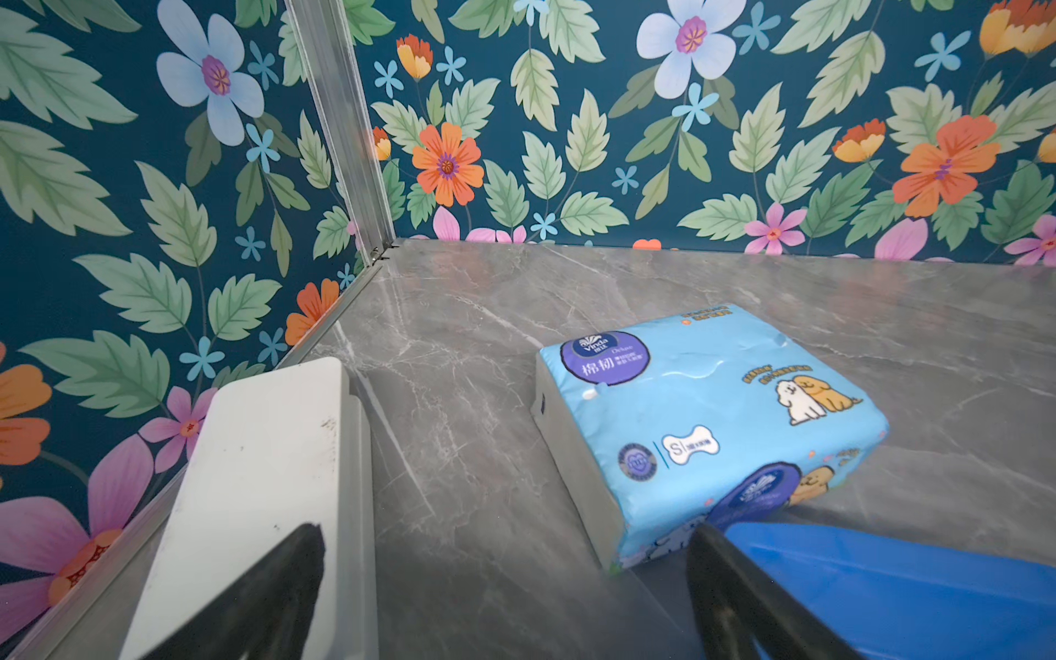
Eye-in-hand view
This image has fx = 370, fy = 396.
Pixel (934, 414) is 0 mm above the work surface.
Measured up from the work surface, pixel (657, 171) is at 67 mm.
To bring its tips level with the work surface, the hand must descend 97 mm.
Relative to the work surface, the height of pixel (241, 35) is 199 mm.
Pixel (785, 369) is 60 mm above the work surface.
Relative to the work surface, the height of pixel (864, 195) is 45 mm.
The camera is 196 mm above the work surface.
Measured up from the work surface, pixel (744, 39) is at 172 mm.
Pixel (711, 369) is 61 mm above the work surface.
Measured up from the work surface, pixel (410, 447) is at 0 mm.
